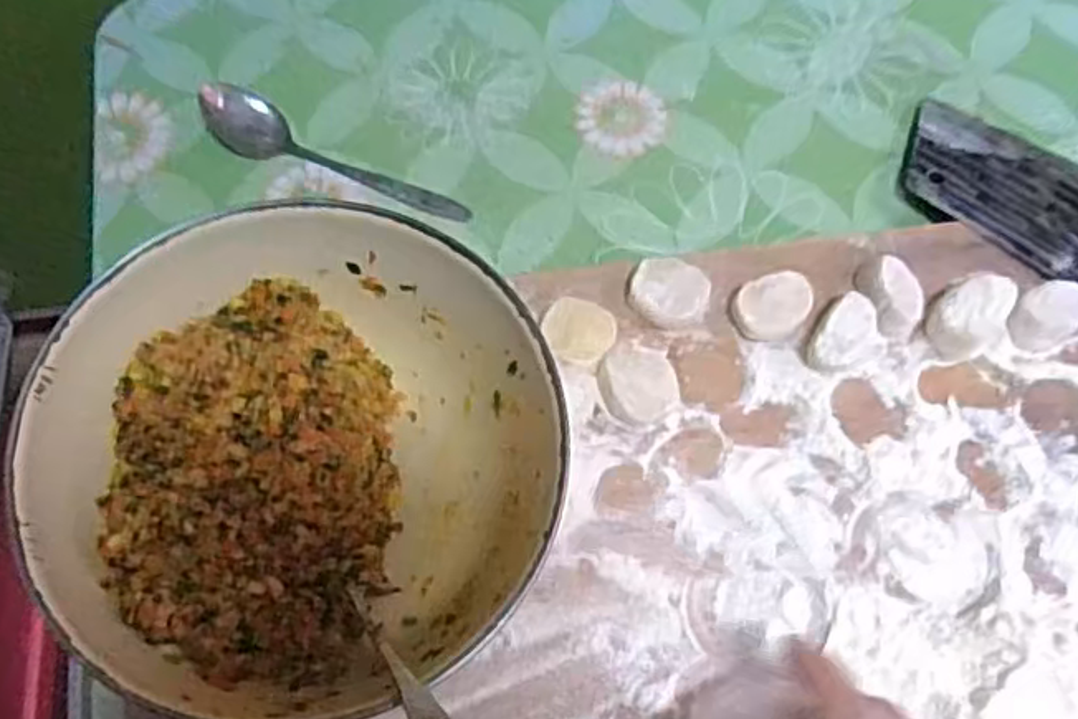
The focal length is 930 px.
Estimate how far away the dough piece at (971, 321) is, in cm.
43.8
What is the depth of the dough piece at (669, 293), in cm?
45.0
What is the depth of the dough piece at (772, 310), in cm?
44.5
